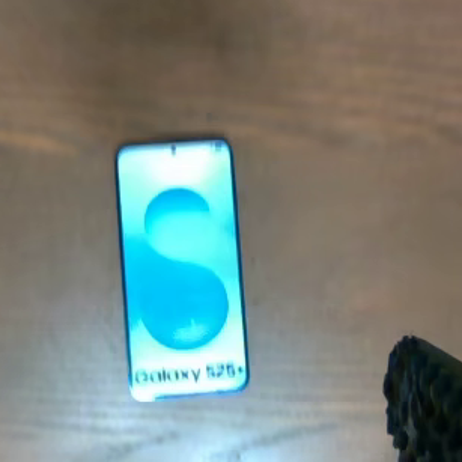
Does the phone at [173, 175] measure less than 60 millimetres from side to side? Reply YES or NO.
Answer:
NO
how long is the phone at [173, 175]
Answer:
I'd put the phone at [173, 175] at 159 millimetres.
